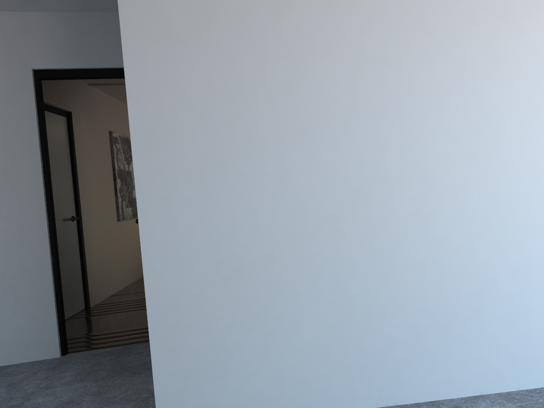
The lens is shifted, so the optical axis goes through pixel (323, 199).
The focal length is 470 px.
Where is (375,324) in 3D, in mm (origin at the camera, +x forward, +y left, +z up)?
(2230, -250, -596)

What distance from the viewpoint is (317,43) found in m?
2.18

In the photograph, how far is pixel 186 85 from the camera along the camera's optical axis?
2137 mm

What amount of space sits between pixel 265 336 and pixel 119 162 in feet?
15.7

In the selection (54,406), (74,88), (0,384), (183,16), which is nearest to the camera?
(183,16)

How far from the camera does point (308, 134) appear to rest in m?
2.19

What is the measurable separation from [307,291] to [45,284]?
227 cm

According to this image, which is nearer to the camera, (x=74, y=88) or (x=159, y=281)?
(x=159, y=281)

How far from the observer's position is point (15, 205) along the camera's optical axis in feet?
10.9

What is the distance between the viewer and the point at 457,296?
2.26m

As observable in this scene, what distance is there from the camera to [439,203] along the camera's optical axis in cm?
224

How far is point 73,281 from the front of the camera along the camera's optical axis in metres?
4.75

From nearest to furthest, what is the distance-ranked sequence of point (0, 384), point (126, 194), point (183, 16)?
point (183, 16)
point (0, 384)
point (126, 194)

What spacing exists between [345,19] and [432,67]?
0.47 m

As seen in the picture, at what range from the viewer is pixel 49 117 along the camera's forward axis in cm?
456

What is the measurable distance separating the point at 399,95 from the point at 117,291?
16.0ft

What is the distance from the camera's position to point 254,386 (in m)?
2.19

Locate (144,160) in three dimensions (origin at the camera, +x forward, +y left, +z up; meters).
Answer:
(2.13, 0.81, 0.18)

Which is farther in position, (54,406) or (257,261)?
(54,406)

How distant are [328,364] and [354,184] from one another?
2.83ft

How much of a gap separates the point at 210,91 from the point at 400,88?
887 mm

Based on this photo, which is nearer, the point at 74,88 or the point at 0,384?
the point at 0,384

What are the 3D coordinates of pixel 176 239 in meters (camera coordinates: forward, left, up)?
(2.15, 0.67, -0.19)
